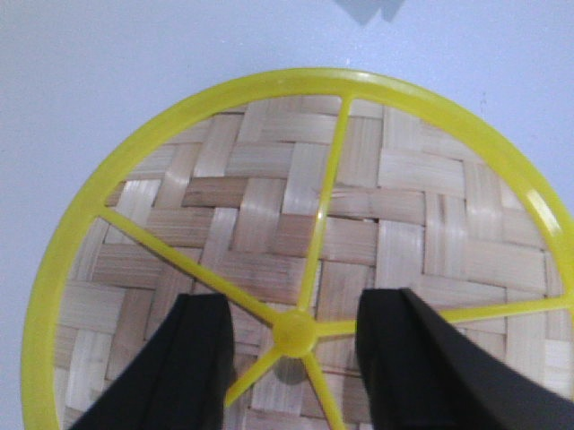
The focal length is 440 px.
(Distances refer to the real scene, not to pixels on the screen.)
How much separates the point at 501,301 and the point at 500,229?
23mm

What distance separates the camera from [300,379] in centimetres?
13.6

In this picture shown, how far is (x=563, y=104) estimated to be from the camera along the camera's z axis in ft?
1.046

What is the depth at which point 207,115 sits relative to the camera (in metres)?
0.169

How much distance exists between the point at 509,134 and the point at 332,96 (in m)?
0.197

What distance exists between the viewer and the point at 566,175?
1.003 ft

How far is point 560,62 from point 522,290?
10.45 inches

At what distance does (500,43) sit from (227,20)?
0.692ft

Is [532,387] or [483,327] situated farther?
[483,327]

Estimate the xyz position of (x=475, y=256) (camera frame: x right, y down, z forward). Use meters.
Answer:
(0.059, 0.016, 0.137)

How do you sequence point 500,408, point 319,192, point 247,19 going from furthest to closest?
point 247,19, point 319,192, point 500,408

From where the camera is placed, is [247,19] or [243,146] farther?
[247,19]

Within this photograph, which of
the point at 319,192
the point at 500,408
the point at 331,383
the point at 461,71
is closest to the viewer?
the point at 500,408

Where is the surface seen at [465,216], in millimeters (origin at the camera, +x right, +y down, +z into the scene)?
(60, 4, 148)

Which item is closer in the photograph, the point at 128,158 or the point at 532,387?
the point at 532,387

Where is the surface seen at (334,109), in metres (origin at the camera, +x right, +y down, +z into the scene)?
(0.020, -0.038, 0.174)

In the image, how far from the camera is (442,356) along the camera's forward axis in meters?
0.076

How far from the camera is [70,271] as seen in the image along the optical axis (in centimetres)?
15.4

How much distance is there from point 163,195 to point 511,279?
0.120 m

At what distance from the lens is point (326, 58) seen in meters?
0.343

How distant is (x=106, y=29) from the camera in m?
0.364

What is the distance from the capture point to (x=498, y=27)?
1.109 ft

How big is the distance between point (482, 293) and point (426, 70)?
0.793ft
